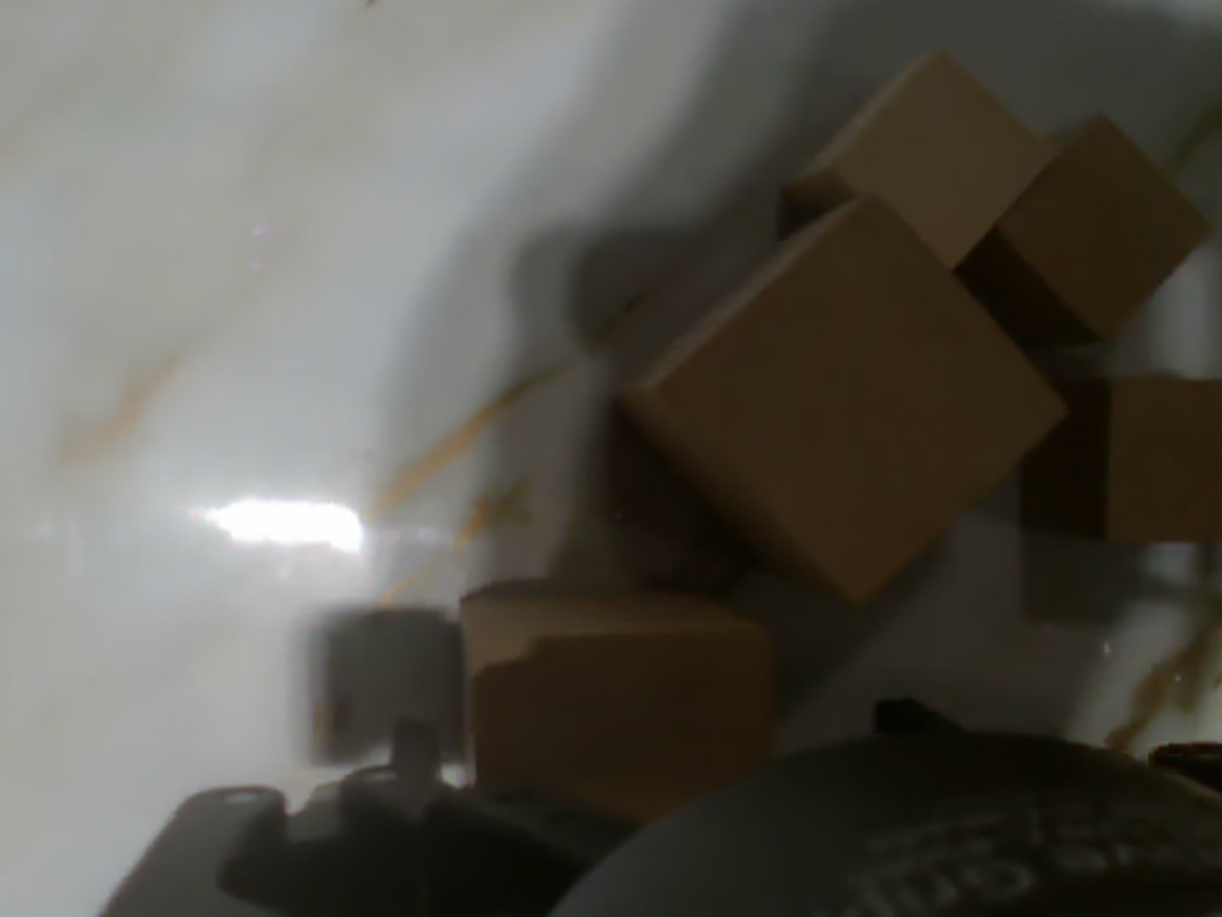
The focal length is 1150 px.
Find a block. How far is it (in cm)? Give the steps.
Position in the image: (846, 403)
Endpoints: (743, 291), (951, 522)
Size in pixels = √((951 - 743)² + (522 - 291)²) = 311 px
True size ≈ 5.1 cm
Distance = focal length × true size / size in pixels = 1150 × 5.1 / 311 = 18.9 cm
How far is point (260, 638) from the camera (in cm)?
23.4
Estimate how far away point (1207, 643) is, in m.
0.242
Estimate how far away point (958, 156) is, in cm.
20.8
